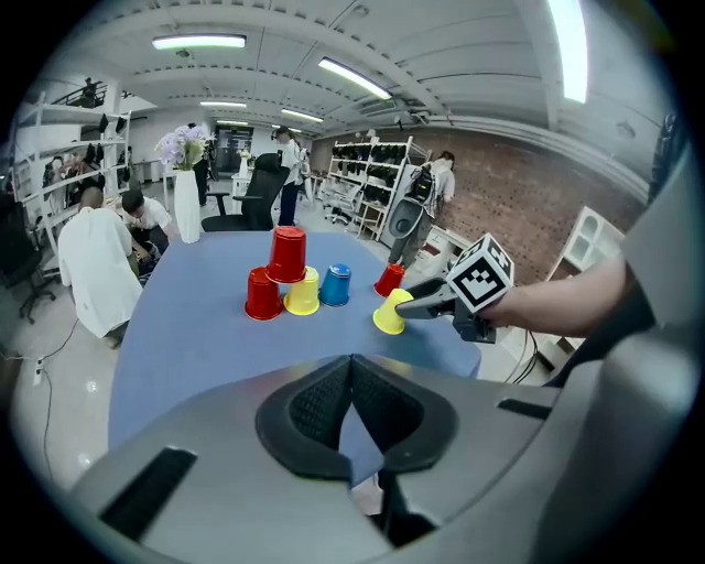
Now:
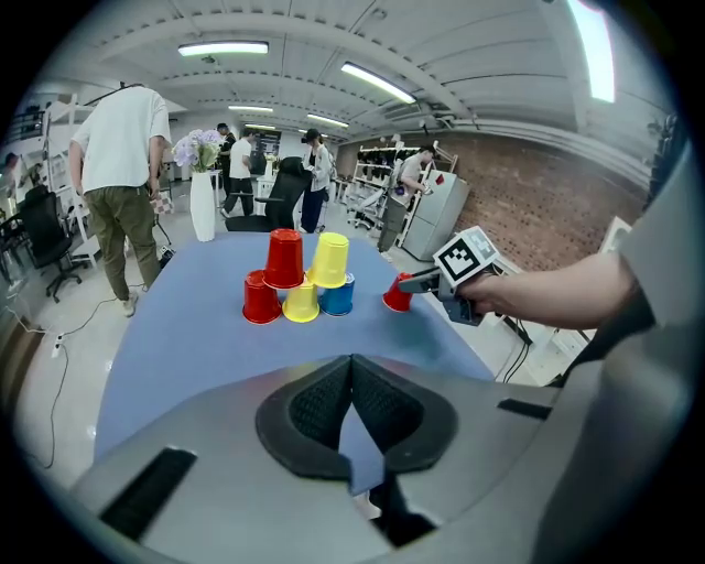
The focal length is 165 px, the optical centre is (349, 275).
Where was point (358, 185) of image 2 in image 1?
[333, 180]
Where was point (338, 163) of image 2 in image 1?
[312, 158]
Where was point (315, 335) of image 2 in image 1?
[318, 328]
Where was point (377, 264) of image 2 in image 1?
[367, 258]
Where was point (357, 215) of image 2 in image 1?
[334, 210]
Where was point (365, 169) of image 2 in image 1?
[340, 164]
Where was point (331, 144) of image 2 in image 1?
[304, 140]
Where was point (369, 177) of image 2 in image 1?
[344, 173]
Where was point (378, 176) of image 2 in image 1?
[353, 171]
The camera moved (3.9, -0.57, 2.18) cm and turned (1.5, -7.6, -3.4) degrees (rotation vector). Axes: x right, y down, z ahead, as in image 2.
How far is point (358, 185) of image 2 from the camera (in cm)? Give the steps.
In image 1: (333, 180)
Lens distortion: too large to triangulate
Depth by eye ≈ 441.9 cm
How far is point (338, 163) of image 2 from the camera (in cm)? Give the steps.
In image 1: (312, 158)
Lens distortion: too large to triangulate
Depth by eye ≈ 580.0 cm
